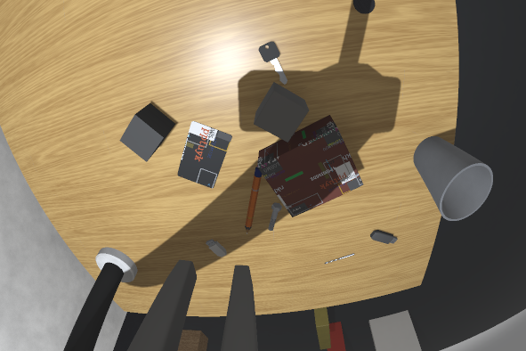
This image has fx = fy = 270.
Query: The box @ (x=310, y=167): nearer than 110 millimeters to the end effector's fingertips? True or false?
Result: False.
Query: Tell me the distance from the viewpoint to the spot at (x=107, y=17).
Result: Looks like 250 millimeters.
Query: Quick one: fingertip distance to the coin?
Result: Estimated at 287 millimeters.
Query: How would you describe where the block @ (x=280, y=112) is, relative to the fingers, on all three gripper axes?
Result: Go 33 millimeters to the right, 29 millimeters up and 173 millimeters forward.
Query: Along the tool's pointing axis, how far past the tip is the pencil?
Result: Approx. 208 millimeters.
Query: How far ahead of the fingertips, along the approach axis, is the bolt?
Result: About 208 millimeters, forward only.
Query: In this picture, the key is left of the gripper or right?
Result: Right, as far as I can tell.
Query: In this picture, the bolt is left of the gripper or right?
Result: Right!
